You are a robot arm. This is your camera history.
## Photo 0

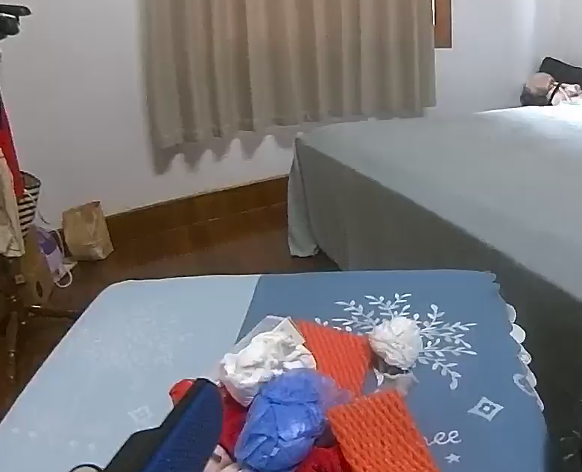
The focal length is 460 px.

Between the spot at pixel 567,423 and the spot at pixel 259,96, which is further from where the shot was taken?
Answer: Given the spot at pixel 259,96 and the spot at pixel 567,423, the farther one from the lens is the spot at pixel 259,96.
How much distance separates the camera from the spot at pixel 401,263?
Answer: In camera coordinates, the spot at pixel 401,263 has a depth of 46.9in.
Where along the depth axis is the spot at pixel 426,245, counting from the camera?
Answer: The estimated depth of the spot at pixel 426,245 from the camera is 41.3in.
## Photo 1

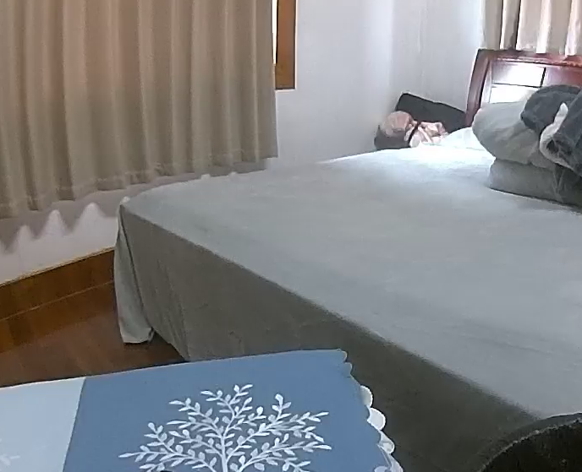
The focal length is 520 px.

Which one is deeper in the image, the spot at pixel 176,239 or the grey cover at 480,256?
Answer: Given the grey cover at 480,256 and the spot at pixel 176,239, the farther one from the lens is the spot at pixel 176,239.
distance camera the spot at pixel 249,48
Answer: The depth of the spot at pixel 249,48 is 95.0in.
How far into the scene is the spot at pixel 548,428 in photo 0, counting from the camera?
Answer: Seen from the camera, the spot at pixel 548,428 in photo 0 lies at a depth of 13.1in.
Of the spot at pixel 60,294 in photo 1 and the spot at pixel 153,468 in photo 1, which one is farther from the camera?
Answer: Ranking the spot at pixel 153,468 in photo 1 and the spot at pixel 60,294 in photo 1 by depth, the farther comes out as the spot at pixel 60,294 in photo 1.
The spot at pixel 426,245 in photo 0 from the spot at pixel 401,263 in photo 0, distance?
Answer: The distance from the spot at pixel 426,245 in photo 0 to the spot at pixel 401,263 in photo 0 is 6.1in.
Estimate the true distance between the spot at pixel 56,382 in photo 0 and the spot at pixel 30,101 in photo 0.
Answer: The distance from the spot at pixel 56,382 in photo 0 to the spot at pixel 30,101 in photo 0 is 74.5in.
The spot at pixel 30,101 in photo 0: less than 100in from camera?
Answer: yes
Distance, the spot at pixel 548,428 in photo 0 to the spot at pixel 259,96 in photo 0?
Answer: The straight-line distance between the spot at pixel 548,428 in photo 0 and the spot at pixel 259,96 in photo 0 is 81.2in.
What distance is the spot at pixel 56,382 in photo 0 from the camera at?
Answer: The spot at pixel 56,382 in photo 0 is at a depth of 19.2in.
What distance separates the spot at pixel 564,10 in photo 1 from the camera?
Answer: The depth of the spot at pixel 564,10 in photo 1 is 89.1in.
